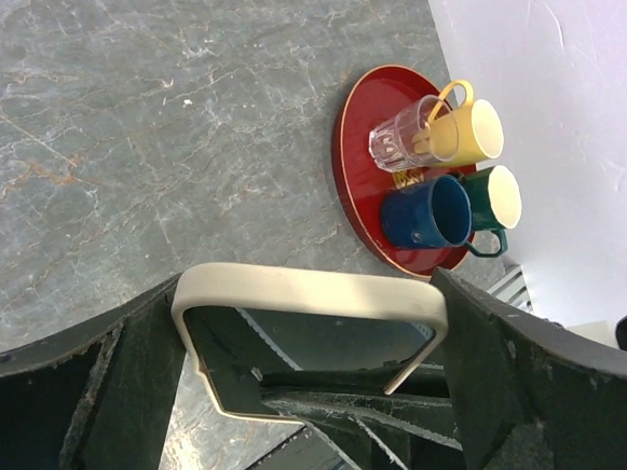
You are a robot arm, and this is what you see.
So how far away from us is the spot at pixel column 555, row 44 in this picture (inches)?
24.9 inches
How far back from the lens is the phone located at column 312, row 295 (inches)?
4.1 inches
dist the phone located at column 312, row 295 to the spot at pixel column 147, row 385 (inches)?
1.9 inches
